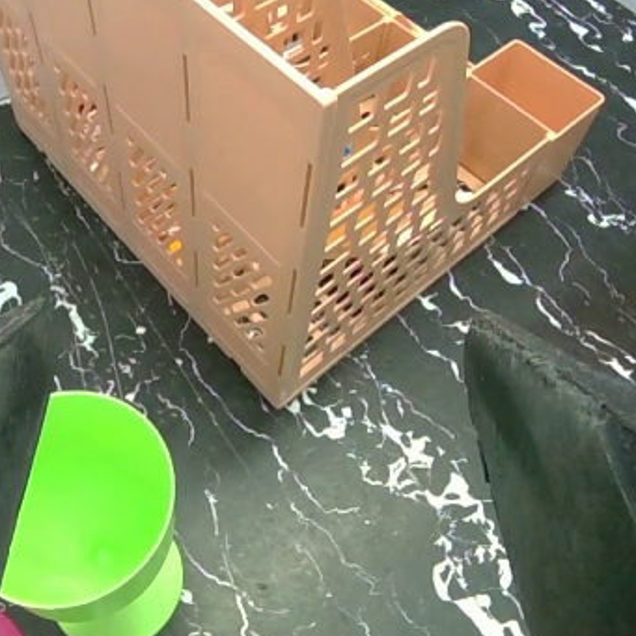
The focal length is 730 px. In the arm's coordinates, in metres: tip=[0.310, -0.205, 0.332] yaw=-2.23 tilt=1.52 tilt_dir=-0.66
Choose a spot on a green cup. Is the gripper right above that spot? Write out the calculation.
Green cup: at (94, 566)
Where the gripper would land: (220, 616)
Gap right in the image ≈ -0.050 m
Gap up in the image ≈ -0.009 m, ignoring height (the point only appears above the landing spot because of the viewpoint)
Image right, in the arm's axes = (cos(yaw), sin(yaw)) = (cos(-2.23), sin(-2.23)) = (-0.612, -0.790)
Image up, in the arm's axes = (-sin(yaw), cos(yaw)) = (0.790, -0.612)
Move = gap right × image right + gap up × image up = -0.050 × (-0.612, -0.790) + (-0.009) × (0.790, -0.612) = (0.023, 0.045) m
Target = tip + move = (0.310, -0.205) + (0.023, 0.045) = (0.333, -0.160) m
Distance to move = √(0.023² + 0.045²) = 0.051 m
Lined up (within 0.02 m)? 0.051 ≥ 0.02, so no
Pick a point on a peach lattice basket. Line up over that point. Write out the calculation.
Peach lattice basket: at (301, 155)
Where the gripper would land: (220, 616)
Gap right in the image ≈ 0.020 m
Gap up in the image ≈ 0.121 m
Image right, in the arm's axes = (cos(yaw), sin(yaw)) = (cos(-2.23), sin(-2.23)) = (-0.612, -0.790)
Image up, in the arm's axes = (-sin(yaw), cos(yaw)) = (0.790, -0.612)
Move = gap right × image right + gap up × image up = 0.020 × (-0.612, -0.790) + 0.121 × (0.790, -0.612) = (0.083, -0.090) m
Target = tip + move = (0.310, -0.205) + (0.083, -0.090) = (0.393, -0.295) m
Distance to move = √(0.083² + (-0.090)²) = 0.122 m
Lined up already (within 0.02 m)? 0.122 ≥ 0.02, so no
